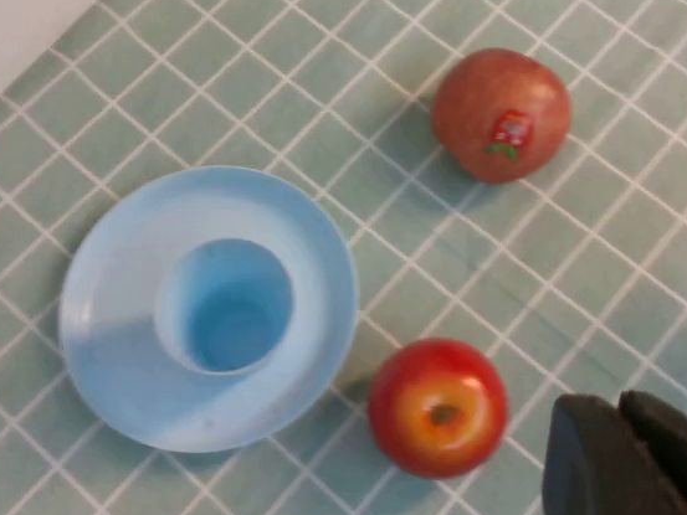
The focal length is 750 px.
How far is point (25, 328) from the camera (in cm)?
49.3
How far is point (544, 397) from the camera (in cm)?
47.3
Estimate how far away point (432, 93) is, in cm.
54.3
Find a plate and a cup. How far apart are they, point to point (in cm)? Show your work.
Plate: at (111, 362), depth ≈ 48.3 cm
Cup: at (225, 308), depth ≈ 47.3 cm
Offset across the image ≈ 8.2 cm
Depth offset = 48.3 - 47.3 = 1.0 cm
Distance = √(offset across the image² + depth offset²) = √(8.2² + 1.0²) = 8.3 cm
